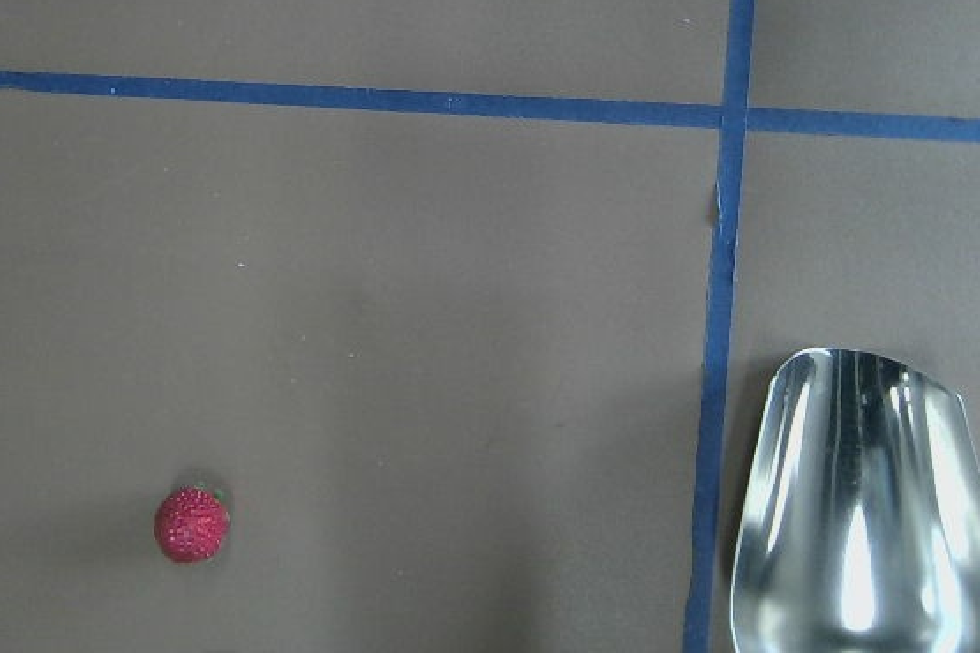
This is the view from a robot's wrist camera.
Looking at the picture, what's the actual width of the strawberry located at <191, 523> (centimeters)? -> A grasp on the strawberry located at <191, 523> requires a jaw opening of about 3.1 centimetres.
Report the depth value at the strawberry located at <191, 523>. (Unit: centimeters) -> The distance between the lens and the strawberry located at <191, 523> is 35.2 centimetres.
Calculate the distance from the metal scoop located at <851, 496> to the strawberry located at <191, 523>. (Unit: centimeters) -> A straight line from the metal scoop located at <851, 496> to the strawberry located at <191, 523> would be 27.1 centimetres long.
